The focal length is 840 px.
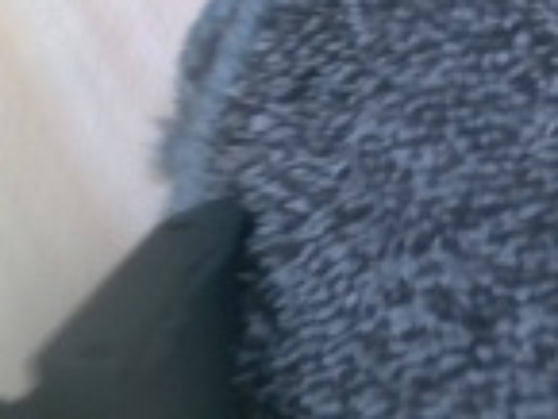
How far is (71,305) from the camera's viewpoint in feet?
0.389

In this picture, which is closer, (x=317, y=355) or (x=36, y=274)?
(x=317, y=355)

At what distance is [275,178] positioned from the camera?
3.81 inches

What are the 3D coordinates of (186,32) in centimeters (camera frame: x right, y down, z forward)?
(-1.3, -2.7, 13.2)

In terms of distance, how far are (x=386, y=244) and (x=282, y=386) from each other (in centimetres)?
1.8

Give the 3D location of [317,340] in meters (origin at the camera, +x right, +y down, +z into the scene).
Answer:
(0.004, 0.013, 0.085)

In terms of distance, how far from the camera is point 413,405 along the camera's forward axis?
0.256 feet

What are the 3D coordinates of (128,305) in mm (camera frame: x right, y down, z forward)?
(-13, 8, 77)

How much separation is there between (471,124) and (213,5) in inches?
1.91

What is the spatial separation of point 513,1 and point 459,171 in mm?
30

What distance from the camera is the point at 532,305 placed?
82 mm

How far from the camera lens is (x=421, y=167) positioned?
93 mm

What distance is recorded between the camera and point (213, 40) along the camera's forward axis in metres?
0.117

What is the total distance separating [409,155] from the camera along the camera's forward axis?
0.094 meters

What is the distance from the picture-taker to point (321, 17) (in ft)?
0.368

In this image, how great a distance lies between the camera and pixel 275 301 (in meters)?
0.089

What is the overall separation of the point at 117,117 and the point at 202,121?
0.098 feet
